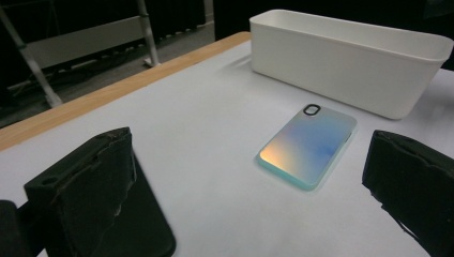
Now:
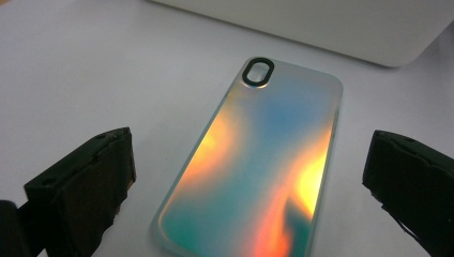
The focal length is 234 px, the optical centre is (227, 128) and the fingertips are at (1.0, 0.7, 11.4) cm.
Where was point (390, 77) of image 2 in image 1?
[393, 125]
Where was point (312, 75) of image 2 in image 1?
[341, 115]
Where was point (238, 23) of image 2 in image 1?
[304, 87]
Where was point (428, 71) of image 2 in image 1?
[420, 124]
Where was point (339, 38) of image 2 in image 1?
[360, 98]
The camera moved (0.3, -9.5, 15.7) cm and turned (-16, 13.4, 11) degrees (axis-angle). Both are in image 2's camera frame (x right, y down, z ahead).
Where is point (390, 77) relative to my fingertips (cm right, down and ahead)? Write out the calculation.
Match in image 1: (393, 125)
Lens distortion: small
Corrected for the turn = (393, 125) rotated by (16, -13.4, -11) degrees = (319, 37)
Disparity in x = 319 - 390 = -71 px
Pixels from centre = 319 - 227 = 92 px
Depth = (focal length * move right - pixels from centre * move ahead) / disparity = (234 * 0.3 - 92 * 15.7) / (-71) = (70.2 - 1444.4) / (-71) = -1374.2 / (-71) = 19.4 cm
Right of the camera ≈ 13.8 cm
Down from the camera ≈ -4.3 cm
Offset = (right, down, depth) - fingertips = (13.8, -4.3, 19.4) - (1.0, 0.7, 11.4) = (12.8, -5.0, 8.0) cm
Between the fingers? no
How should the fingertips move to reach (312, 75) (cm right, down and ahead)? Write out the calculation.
Match in image 1: (341, 115)
Lens distortion: small
Corrected for the turn = (341, 115) rotated by (16, -13.4, -11) degrees = (274, 34)
Disparity in y = 34 - 75 = -41 px
Pixels from centre = 34 - 128 = -94 px
Depth = (focal length * move down - pixels from centre * move ahead) / disparity = (234 * (-9.5) - (-94) * 15.7) / (-41) = (-2223 - (-1475.8)) / (-41) = -747.2 / (-41) = 18.2 cm
Right of the camera = (x - centre x) * depth / focal length = (312 - 227) * 18.2 / 234 = 6.6 cm
Down from the camera = (y - centre y) * depth / focal length = (75 - 128) * 18.2 / 234 = -4.1 cm
Offset = (right, down, depth) - fingertips = (6.6, -4.1, 18.2) - (1.0, 0.7, 11.4) = (5.6, -4.8, 6.8) cm
Between the fingers? no
